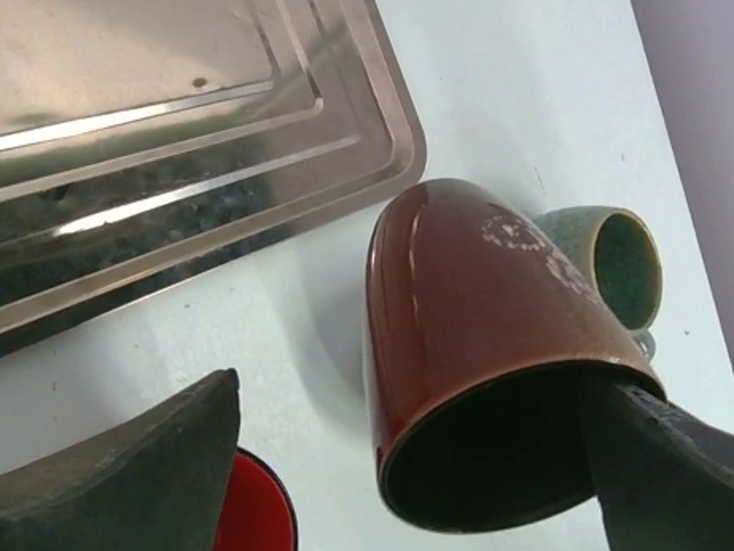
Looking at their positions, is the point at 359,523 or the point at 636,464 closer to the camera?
the point at 636,464

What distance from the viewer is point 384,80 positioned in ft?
1.387

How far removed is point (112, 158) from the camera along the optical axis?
1.047ft

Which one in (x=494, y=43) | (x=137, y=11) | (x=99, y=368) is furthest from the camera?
(x=494, y=43)

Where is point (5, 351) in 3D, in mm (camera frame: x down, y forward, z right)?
(33, 277, -155)

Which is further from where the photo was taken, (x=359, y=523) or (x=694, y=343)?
(x=694, y=343)

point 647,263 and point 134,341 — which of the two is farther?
point 647,263

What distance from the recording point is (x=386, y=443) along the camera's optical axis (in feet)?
0.421

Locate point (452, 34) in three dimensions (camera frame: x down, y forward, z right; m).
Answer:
(-0.181, 0.475, 0.066)

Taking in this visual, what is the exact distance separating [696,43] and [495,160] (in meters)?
0.350

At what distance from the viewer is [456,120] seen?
46.6cm

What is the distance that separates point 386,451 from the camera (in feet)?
0.419

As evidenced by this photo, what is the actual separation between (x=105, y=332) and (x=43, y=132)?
0.096 m

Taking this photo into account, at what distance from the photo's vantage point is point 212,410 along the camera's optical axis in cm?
13.1

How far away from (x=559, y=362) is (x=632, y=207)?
0.536 m

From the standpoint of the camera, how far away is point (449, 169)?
456 millimetres

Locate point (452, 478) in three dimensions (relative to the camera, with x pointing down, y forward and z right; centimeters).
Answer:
(5.4, 16.1, 2.3)

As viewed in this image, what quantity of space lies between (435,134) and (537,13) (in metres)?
0.184

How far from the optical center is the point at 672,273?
628 mm

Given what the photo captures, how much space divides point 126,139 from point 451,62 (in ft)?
0.823

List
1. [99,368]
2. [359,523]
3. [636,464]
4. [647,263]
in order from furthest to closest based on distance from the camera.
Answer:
1. [647,263]
2. [359,523]
3. [99,368]
4. [636,464]

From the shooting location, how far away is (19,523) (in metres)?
0.070

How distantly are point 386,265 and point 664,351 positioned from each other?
0.534 meters
